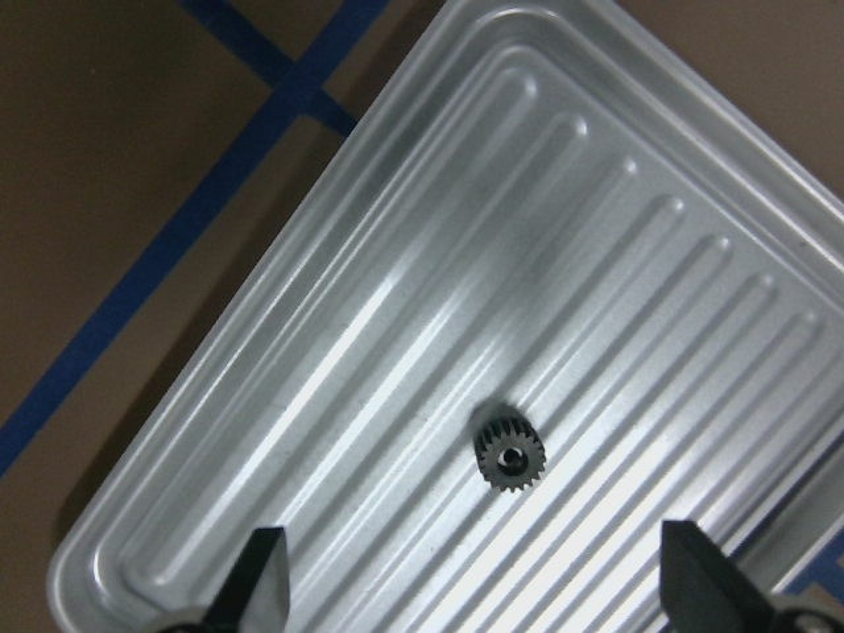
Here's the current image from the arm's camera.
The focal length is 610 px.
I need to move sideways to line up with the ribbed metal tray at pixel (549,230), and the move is 27 mm to the right.
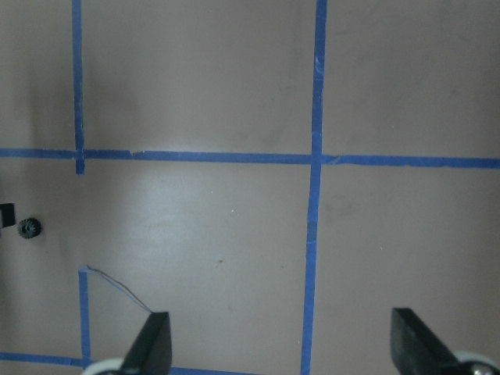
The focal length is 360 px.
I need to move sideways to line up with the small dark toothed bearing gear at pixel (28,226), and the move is 257 mm to the left.
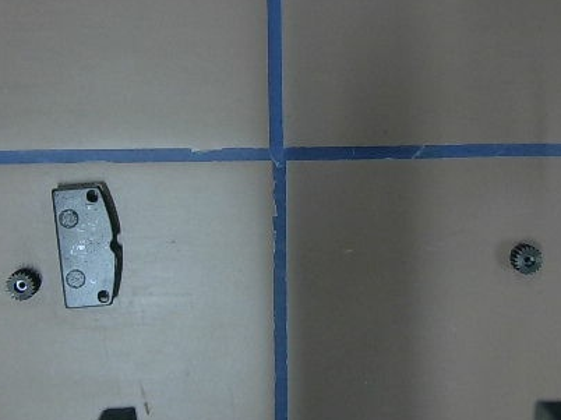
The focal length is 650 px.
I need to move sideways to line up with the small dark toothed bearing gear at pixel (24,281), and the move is 202 mm to the left.
